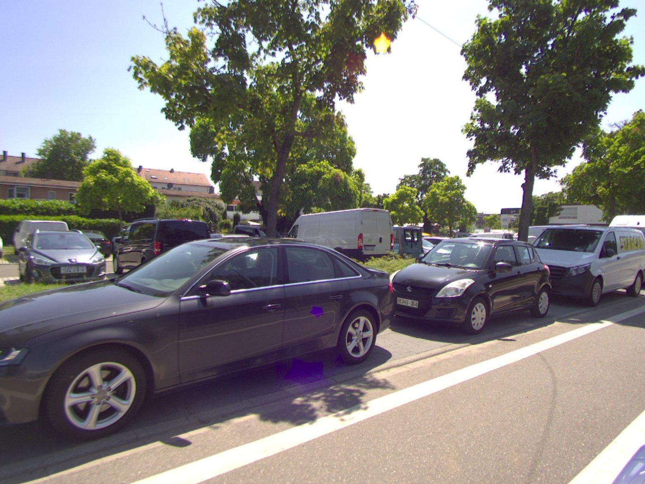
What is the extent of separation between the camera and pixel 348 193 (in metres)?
31.8

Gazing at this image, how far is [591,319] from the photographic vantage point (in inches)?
316

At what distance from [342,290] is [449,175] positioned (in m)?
52.7

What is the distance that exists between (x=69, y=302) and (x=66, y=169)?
81.0 metres

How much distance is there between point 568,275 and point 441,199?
145 feet

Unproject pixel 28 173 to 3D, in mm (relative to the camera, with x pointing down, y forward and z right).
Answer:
(-11315, 71601, -50607)

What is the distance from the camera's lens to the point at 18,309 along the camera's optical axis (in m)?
3.33

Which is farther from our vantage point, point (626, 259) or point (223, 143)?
point (626, 259)

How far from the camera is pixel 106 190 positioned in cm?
2691

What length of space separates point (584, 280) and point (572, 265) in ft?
1.28

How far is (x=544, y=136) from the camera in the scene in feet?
39.8

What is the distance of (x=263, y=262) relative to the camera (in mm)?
4525

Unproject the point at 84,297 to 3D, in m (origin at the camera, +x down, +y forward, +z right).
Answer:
(0.46, 3.55, -2.03)

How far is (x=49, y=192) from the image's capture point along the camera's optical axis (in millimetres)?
57910

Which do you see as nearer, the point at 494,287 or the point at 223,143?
the point at 494,287

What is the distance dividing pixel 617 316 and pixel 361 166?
102 ft

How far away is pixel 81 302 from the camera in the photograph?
3333mm

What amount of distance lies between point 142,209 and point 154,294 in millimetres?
28113

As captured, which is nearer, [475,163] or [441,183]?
[475,163]

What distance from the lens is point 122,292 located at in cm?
352

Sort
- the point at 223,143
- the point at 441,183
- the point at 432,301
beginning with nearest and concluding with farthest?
the point at 432,301
the point at 223,143
the point at 441,183

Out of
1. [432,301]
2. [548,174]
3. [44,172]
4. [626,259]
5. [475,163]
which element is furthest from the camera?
[44,172]

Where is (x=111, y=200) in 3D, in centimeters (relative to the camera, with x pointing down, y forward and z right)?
(-283, 2911, -1482)
